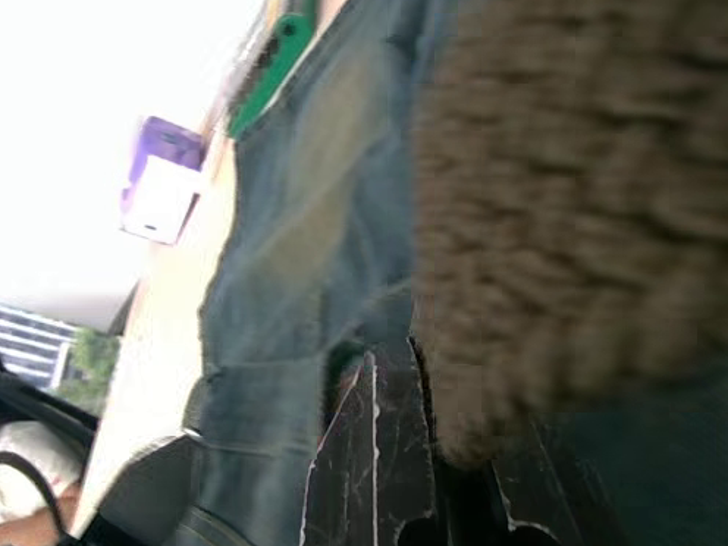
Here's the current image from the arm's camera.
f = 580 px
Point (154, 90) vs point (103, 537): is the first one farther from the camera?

Yes

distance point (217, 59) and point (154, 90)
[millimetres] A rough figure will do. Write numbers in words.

One hundred thirty millimetres

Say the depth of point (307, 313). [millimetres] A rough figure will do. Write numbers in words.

Two hundred eighty-five millimetres

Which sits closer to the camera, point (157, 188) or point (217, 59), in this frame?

Point (157, 188)

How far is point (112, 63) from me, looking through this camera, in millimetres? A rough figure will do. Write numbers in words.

Eight hundred ninety-five millimetres

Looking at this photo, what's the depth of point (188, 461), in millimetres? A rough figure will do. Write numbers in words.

Two hundred one millimetres

